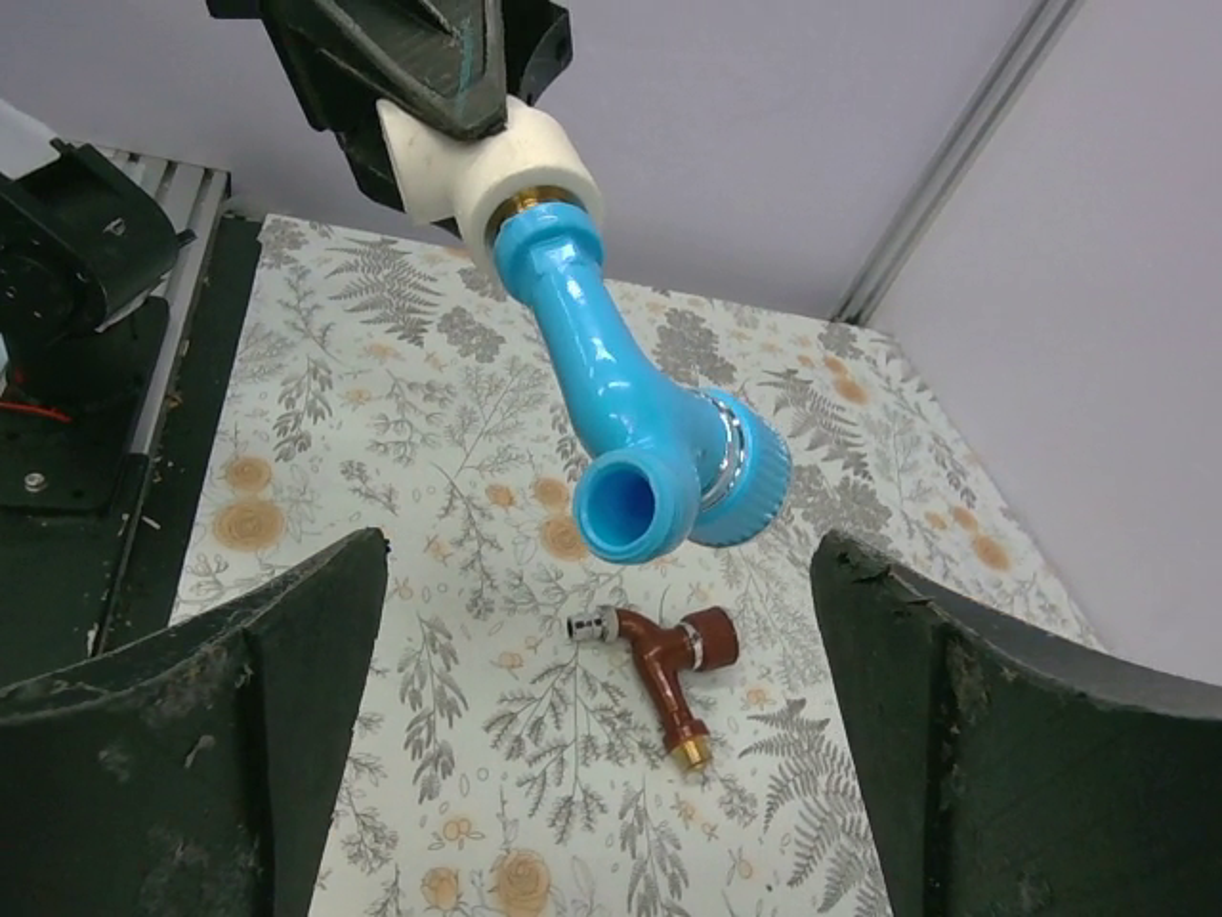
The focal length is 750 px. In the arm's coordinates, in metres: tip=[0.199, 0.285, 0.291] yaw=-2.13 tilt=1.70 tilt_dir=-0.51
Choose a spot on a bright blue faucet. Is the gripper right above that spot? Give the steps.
Bright blue faucet: pixel (690, 467)
Spot straight below the gripper: (597, 549)
Error right in the picture: about 0.011 m
Error up in the picture: about 0.006 m
Picture right, in the arm's axes = (cos(yaw), sin(yaw)) = (cos(-2.13), sin(-2.13)) = (-0.531, -0.848)
Picture up, in the arm's axes = (-sin(yaw), cos(yaw)) = (0.848, -0.531)
Move = error right * picture right + error up * picture up = 0.011 * (-0.531, -0.848) + 0.006 * (0.848, -0.531) = (-0.001, -0.013) m
Target = tip + move = (0.199, 0.285) + (-0.001, -0.013) = (0.198, 0.272) m
Length of the move = sqrt((-0.001)^2 + (-0.013)^2) = 0.013 m
Lined up (within 0.02 m)? 0.013 < 0.02, so yes
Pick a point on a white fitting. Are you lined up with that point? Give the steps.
White fitting: pixel (447, 180)
Spot straight below the gripper: (597, 549)
Error right in the picture: about -0.049 m
Error up in the picture: about 0.095 m
Picture right, in the arm's axes = (cos(yaw), sin(yaw)) = (cos(-2.13), sin(-2.13)) = (-0.531, -0.848)
Picture up, in the arm's axes = (-sin(yaw), cos(yaw)) = (0.848, -0.531)
Move = error right * picture right + error up * picture up = -0.049 * (-0.531, -0.848) + 0.095 * (0.848, -0.531) = (0.107, -0.009) m
Target = tip + move = (0.199, 0.285) + (0.107, -0.009) = (0.306, 0.276) m
Length of the move = sqrt(0.107^2 + (-0.009)^2) = 0.107 m
Lined up (within 0.02 m)? 0.107 >= 0.02, so no
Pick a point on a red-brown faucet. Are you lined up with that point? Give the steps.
Red-brown faucet: pixel (701, 644)
Spot straight below the gripper: (597, 549)
Error right in the picture: about 0.156 m
Error up in the picture: about 0.162 m, after correcting for the viewing angle (in raw pixels, the point is below the landing spot)
Picture right, in the arm's axes = (cos(yaw), sin(yaw)) = (cos(-2.13), sin(-2.13)) = (-0.531, -0.848)
Picture up, in the arm's axes = (-sin(yaw), cos(yaw)) = (0.848, -0.531)
Move = error right * picture right + error up * picture up = 0.156 * (-0.531, -0.848) + 0.162 * (0.848, -0.531) = (0.055, -0.218) m
Target = tip + move = (0.199, 0.285) + (0.055, -0.218) = (0.254, 0.067) m
Length of the move = sqrt(0.055^2 + (-0.218)^2) = 0.225 m
Lined up (within 0.02 m)? 0.225 >= 0.02, so no
